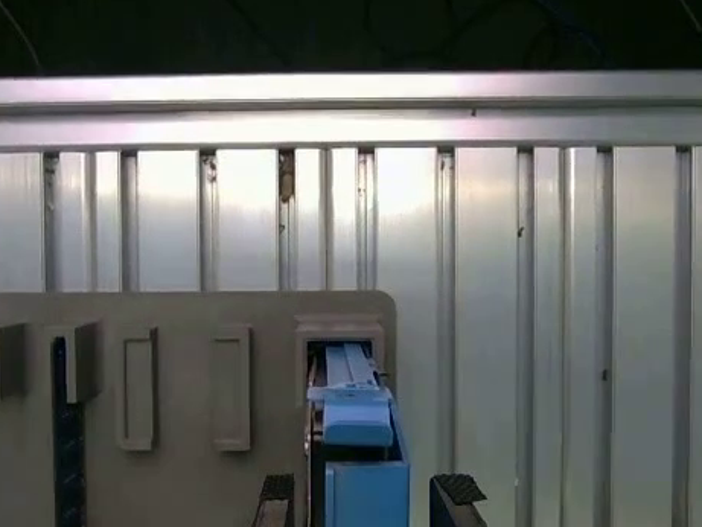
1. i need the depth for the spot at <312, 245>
Maybe 304 mm.
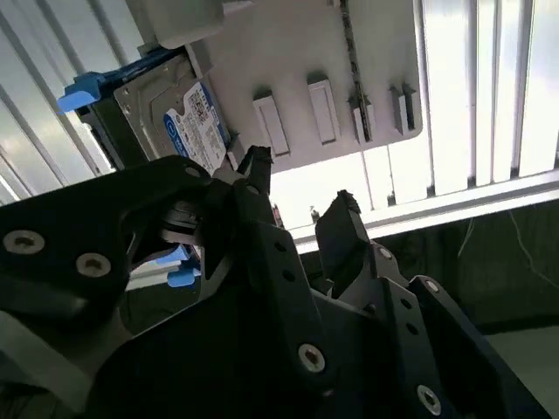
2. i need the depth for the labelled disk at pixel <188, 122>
Maybe 222 mm.
